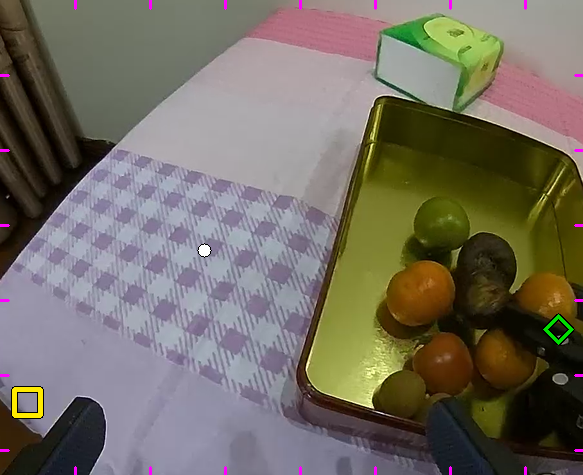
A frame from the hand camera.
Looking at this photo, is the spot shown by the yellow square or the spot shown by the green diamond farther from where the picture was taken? The spot shown by the yellow square, by depth.
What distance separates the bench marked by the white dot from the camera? Approximately 26.0 cm.
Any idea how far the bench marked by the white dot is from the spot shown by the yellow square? approx 15.5 cm
